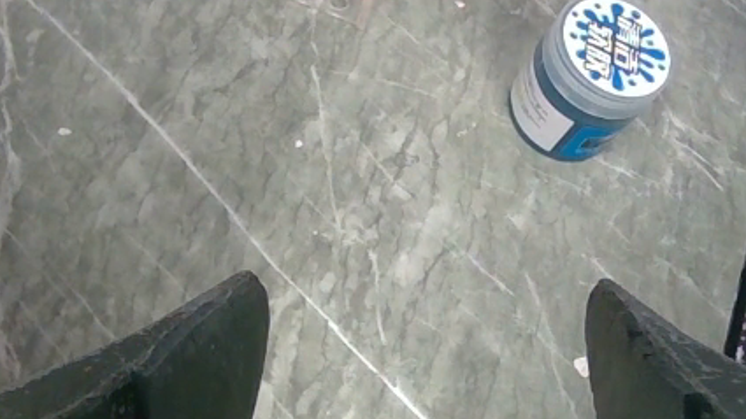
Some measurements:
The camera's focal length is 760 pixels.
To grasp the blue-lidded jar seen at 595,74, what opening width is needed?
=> Approximately 6.0 cm.
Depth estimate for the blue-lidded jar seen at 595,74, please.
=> Around 36.3 cm.
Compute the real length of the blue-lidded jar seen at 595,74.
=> I make the blue-lidded jar seen at 595,74 about 8.9 cm.
